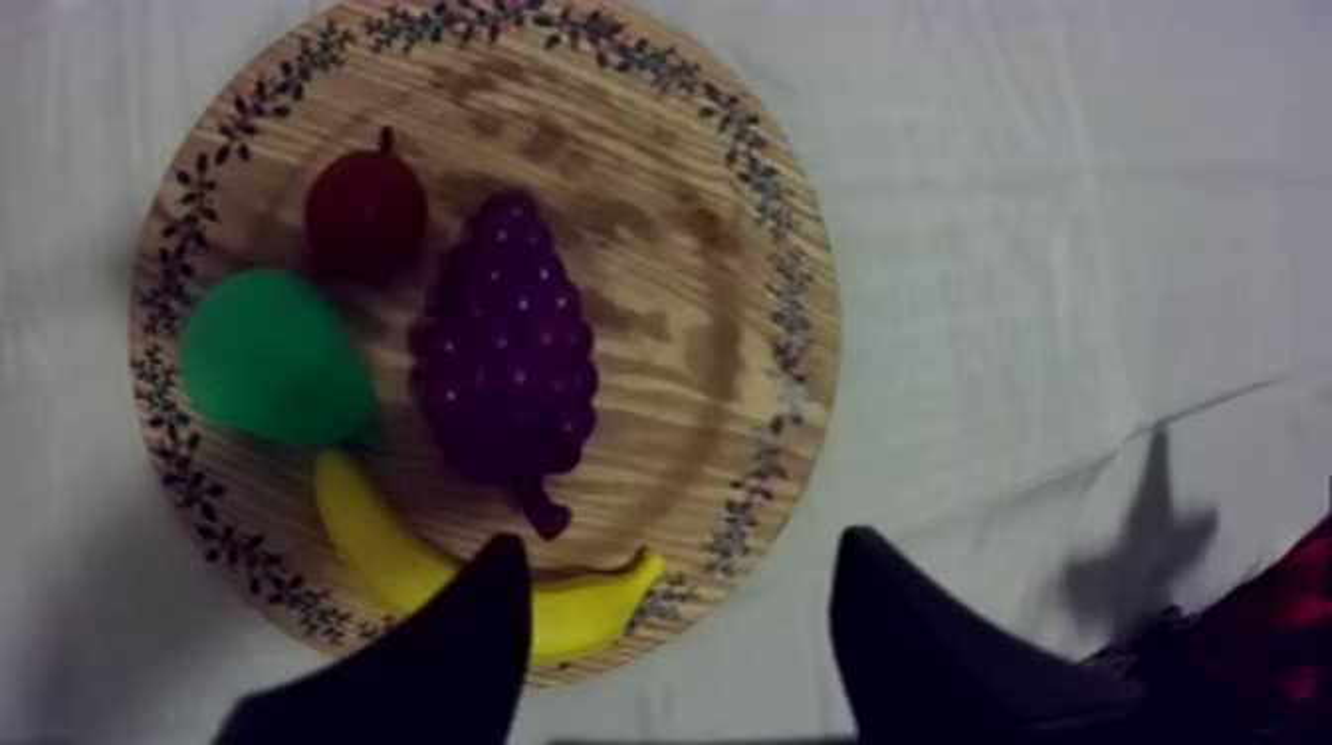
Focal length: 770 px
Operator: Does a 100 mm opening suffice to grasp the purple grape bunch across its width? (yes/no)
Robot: Yes.
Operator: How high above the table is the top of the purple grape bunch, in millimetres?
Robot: 53 mm.
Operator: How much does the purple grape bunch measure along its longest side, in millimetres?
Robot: 118 mm.
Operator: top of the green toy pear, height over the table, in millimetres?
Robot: 63 mm.
